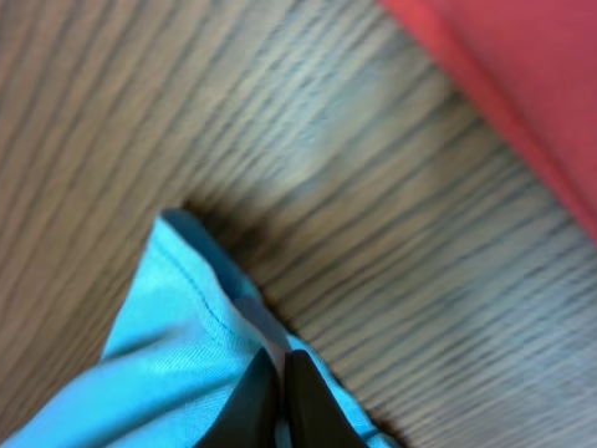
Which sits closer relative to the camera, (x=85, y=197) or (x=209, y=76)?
(x=209, y=76)

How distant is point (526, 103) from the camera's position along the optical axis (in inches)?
4.11

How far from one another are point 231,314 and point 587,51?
12.6 centimetres

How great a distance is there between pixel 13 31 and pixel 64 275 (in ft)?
0.320

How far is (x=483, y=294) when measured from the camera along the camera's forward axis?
135mm

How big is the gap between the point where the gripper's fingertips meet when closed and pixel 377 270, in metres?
0.058

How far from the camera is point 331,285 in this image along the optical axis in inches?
5.73

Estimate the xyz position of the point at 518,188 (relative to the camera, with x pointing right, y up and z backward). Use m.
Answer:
(0.065, 0.011, -0.122)

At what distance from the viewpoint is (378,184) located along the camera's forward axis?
13.0cm

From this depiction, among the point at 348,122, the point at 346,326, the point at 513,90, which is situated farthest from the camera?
the point at 346,326

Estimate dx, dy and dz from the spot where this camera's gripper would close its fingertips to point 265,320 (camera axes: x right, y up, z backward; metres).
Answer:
(-0.008, -0.001, -0.053)

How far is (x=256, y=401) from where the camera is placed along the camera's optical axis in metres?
0.066

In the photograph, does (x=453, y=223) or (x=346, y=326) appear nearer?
(x=453, y=223)

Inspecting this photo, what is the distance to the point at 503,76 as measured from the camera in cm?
10.4

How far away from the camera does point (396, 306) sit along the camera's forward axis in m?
0.143

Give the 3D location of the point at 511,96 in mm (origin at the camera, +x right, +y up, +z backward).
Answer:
(54, 33, -105)

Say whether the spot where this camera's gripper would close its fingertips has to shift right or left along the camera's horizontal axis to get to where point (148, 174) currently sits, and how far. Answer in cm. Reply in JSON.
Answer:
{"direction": "left", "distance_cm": 5.1}

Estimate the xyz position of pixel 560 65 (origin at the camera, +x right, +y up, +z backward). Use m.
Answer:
(0.064, 0.039, -0.100)

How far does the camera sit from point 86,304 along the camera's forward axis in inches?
6.84

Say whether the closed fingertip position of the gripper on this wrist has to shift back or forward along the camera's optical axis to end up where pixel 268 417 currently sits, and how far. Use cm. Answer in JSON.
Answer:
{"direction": "back", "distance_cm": 3.1}

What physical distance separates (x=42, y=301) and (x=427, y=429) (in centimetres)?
17.4

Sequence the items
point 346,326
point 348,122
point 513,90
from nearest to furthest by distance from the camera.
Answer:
point 513,90 < point 348,122 < point 346,326

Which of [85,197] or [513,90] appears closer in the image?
[513,90]

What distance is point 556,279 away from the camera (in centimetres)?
12.8

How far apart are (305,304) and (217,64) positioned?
8.9 cm

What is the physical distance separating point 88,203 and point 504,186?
0.488ft

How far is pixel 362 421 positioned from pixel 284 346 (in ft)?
0.153
